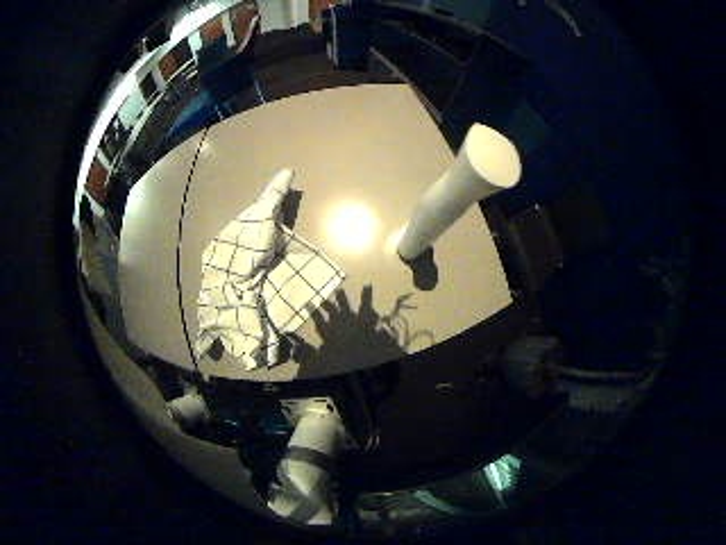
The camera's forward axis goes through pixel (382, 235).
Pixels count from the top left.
The photo places the surface at (x=516, y=357) at a depth of 936 mm.
The depth gap between the surface at (x=239, y=271) and the farther surface at (x=275, y=146) is 147 mm.
Ranking the surface at (x=407, y=337) and the surface at (x=302, y=194) by depth, the farther comes out as the surface at (x=302, y=194).
The distance from the surface at (x=470, y=232) to the surface at (x=302, y=194) is 406 mm.
The camera is separated from the surface at (x=429, y=271) by 345 mm.
From the lens, the surface at (x=470, y=232) is about 385 mm away.
